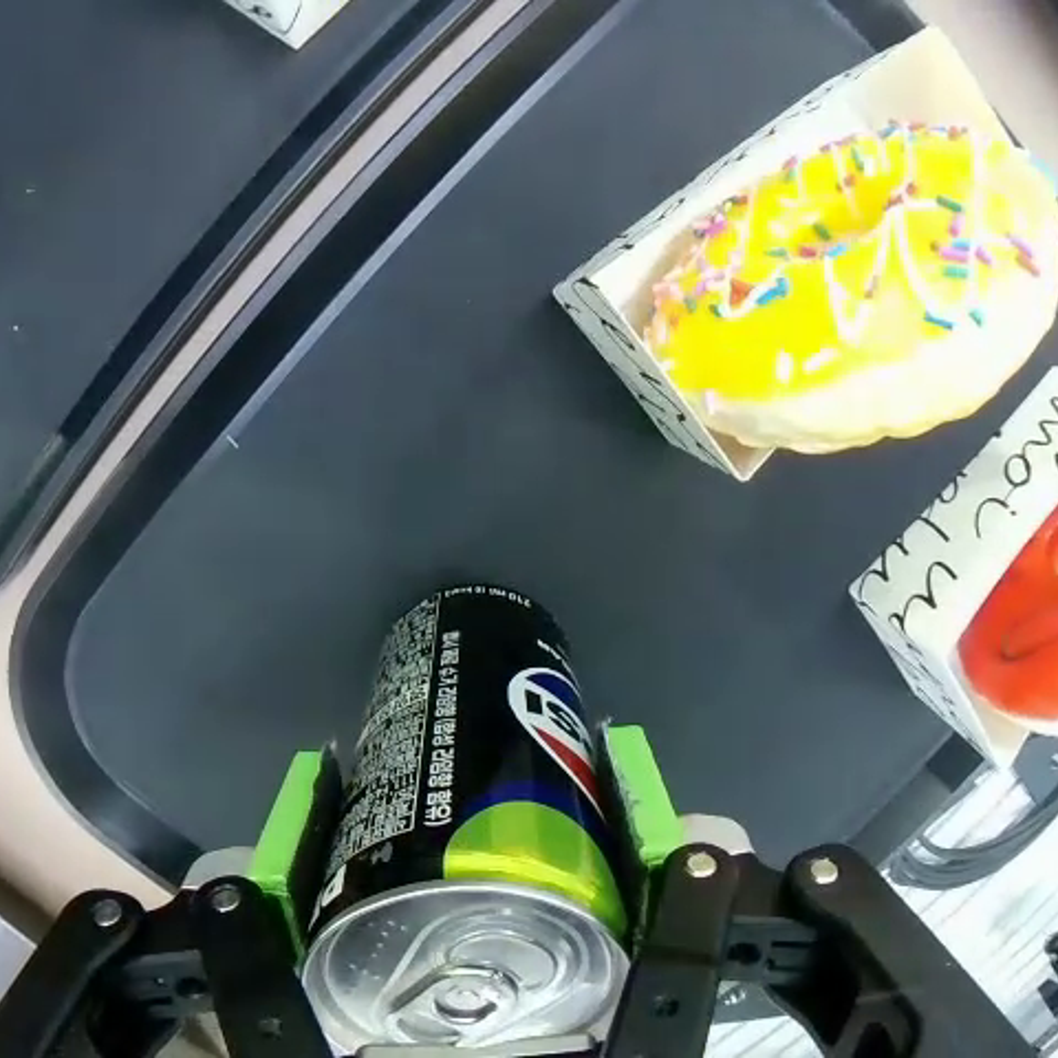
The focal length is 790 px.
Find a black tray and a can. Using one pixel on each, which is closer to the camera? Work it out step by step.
Black tray: pixel (404, 428), depth ≈ 20.2 cm
Can: pixel (468, 924), depth ≈ 9.6 cm
Comparison: 9.6 < 20.2
Closer: can
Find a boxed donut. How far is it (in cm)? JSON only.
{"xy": [1001, 596], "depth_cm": 16.9}
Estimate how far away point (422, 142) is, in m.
0.181
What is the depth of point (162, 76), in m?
0.172
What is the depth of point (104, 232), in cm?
18.5
